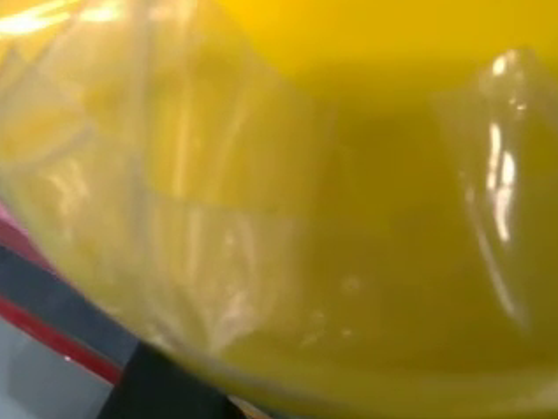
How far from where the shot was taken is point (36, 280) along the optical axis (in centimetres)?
114.1

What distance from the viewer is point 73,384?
111.1 centimetres

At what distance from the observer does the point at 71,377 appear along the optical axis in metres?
1.117

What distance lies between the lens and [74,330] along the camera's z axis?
42.99 inches

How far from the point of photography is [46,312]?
43.62 inches

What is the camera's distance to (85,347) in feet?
3.529

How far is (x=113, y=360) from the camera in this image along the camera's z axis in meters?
1.071
